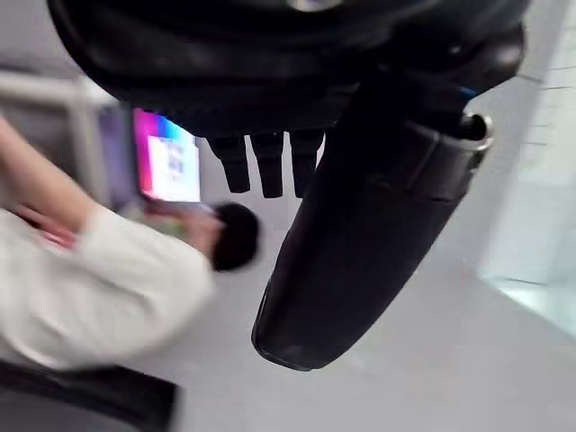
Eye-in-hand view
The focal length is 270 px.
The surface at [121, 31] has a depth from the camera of 1.7 inches.
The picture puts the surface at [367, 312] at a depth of 2.8 inches.
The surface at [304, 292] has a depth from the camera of 2.8 inches.
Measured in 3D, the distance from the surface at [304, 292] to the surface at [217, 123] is 1.9 inches.
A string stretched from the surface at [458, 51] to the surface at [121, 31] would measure 2.0 inches.
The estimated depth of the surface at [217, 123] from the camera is 2.6 inches.
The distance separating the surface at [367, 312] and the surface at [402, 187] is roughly 1.4 inches.
